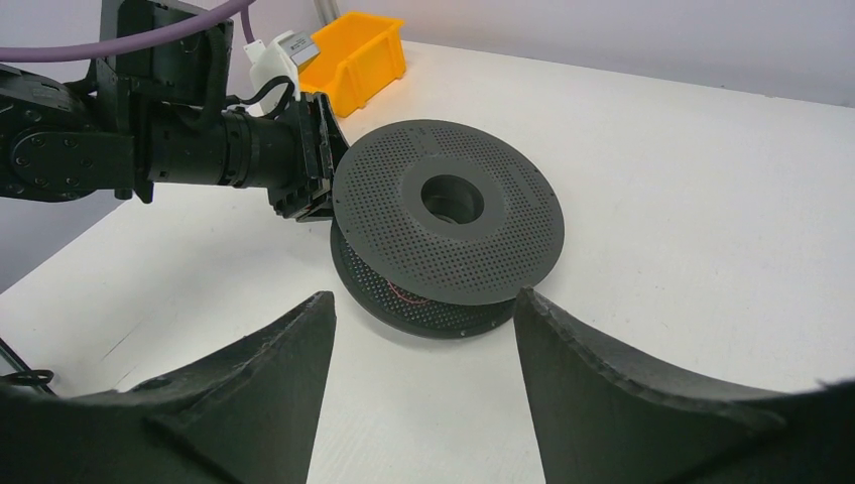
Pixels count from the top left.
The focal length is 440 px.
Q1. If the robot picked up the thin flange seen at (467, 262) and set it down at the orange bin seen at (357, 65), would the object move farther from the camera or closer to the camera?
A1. farther

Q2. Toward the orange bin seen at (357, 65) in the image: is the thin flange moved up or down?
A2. up

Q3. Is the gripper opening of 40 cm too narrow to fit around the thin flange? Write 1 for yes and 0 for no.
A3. 0

